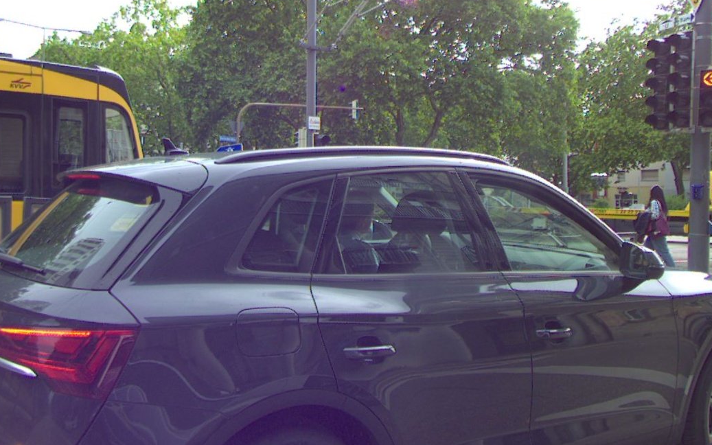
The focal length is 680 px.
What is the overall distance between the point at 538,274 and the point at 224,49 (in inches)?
1743

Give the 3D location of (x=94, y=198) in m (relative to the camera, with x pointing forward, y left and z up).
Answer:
(2.39, 0.97, 0.08)

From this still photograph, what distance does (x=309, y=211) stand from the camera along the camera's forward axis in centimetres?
244

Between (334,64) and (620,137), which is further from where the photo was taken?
(620,137)

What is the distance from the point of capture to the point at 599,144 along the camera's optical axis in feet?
261

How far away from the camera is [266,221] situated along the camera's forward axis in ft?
7.79

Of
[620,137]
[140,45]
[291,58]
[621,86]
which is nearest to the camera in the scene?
[291,58]

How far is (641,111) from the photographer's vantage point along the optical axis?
11007mm

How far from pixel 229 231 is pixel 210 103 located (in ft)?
165

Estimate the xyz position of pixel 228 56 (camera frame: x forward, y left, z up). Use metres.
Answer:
(44.95, 8.66, 10.88)

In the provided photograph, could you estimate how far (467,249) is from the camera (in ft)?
9.32

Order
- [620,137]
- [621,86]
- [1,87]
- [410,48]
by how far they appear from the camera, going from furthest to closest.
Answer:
[620,137] → [621,86] → [410,48] → [1,87]

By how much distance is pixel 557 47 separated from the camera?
147 ft

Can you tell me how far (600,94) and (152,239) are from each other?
3287 inches

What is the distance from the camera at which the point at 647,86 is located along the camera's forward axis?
1104cm

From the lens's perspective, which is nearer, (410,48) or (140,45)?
(410,48)

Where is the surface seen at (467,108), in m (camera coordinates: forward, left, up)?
(44.23, -6.86, 7.00)

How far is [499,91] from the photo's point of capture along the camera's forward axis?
38547 millimetres

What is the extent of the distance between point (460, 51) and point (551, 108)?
1148 centimetres

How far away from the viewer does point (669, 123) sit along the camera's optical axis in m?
10.7

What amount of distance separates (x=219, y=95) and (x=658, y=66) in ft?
148

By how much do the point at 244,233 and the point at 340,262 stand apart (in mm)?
1442

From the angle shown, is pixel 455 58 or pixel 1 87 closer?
pixel 1 87
